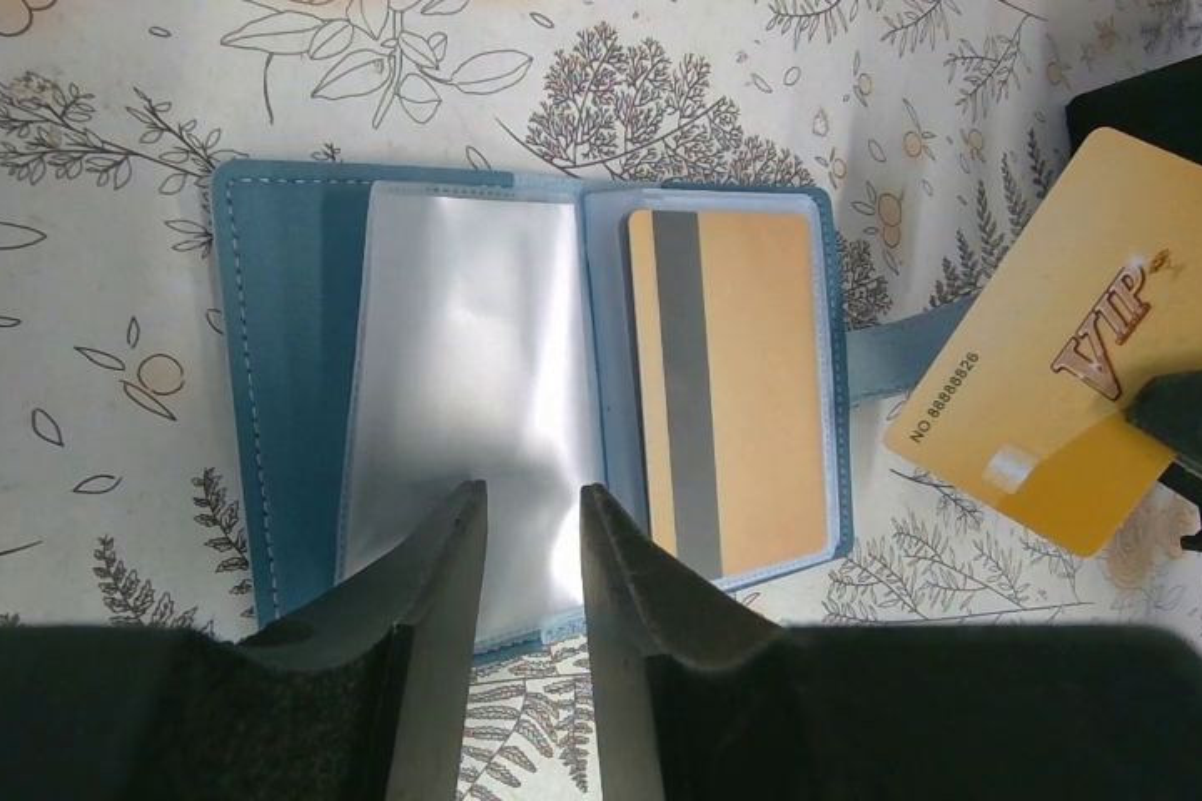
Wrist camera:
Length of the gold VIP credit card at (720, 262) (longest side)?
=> Around 8.6 centimeters.
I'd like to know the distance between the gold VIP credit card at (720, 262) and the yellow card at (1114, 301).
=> Around 8.7 centimeters.
